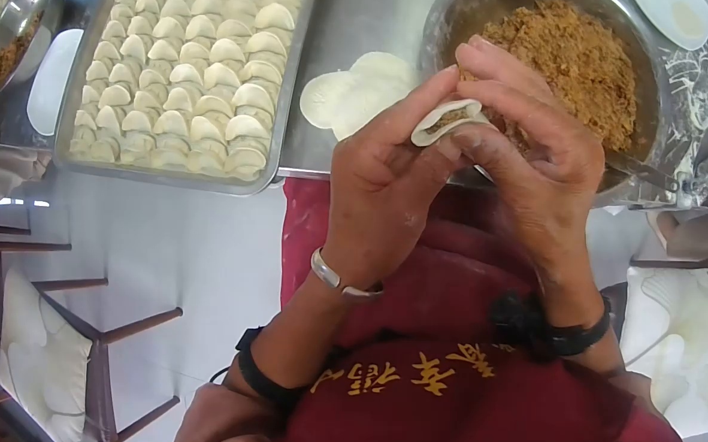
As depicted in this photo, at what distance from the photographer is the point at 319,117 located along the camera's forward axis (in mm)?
401

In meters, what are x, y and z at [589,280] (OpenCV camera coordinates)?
(0.166, 0.047, 0.225)

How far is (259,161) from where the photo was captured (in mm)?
394

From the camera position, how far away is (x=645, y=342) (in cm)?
44.9

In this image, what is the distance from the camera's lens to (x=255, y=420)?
0.828ft

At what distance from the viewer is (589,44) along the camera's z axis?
0.950 feet

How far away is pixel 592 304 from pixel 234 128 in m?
0.391

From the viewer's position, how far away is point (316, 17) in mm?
391

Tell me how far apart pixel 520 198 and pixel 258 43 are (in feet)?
1.158

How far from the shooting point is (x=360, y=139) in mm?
204

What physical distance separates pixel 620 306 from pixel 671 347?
13.7 cm

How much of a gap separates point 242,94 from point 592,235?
1.165m

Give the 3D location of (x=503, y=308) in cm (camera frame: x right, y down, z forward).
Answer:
(12.3, 7.6, 28.6)

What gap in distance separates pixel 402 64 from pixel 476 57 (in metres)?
0.214

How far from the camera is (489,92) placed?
0.602 ft

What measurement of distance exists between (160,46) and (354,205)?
0.392 meters

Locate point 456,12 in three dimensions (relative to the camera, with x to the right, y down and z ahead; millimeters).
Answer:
(101, -217, 331)

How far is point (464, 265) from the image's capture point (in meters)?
0.383
